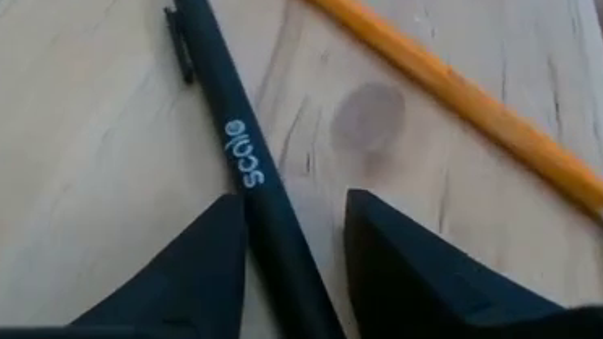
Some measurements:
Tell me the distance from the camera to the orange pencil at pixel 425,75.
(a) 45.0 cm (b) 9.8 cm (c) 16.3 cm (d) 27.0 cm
b
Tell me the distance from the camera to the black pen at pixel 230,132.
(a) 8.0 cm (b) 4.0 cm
a
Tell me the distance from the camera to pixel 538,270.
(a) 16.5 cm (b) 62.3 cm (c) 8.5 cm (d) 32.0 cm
c
